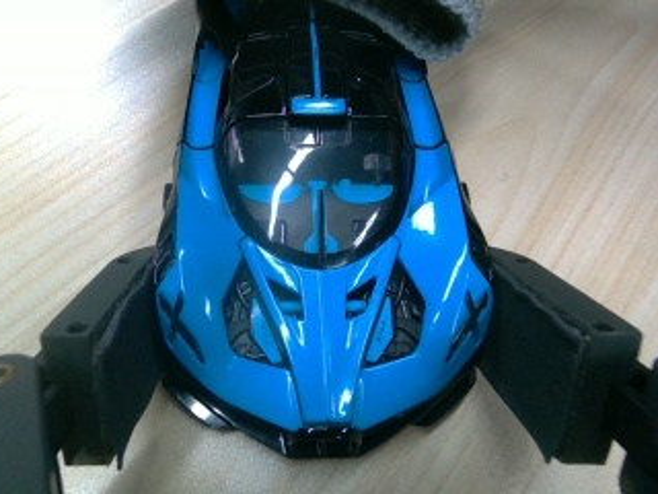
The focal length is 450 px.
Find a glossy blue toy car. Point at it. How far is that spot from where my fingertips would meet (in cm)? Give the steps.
Where the fingertips would meet: pixel (312, 276), depth ≈ 11.4 cm
Glossy blue toy car: pixel (323, 272), depth ≈ 8.0 cm
Forward = object depth − fingertip depth = 8.0 − 11.4 = -3.4 cm
Right of the fingertips ≈ -0.1 cm
Down from the fingertips ≈ -0.3 cm
Distance = √(forward² + right² + down²) = √((-3.4)² + (-0.1)² + (-0.3)²) = 3.4 cm
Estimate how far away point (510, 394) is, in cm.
7.8
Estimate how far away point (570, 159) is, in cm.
13.4
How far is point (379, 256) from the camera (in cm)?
8.2
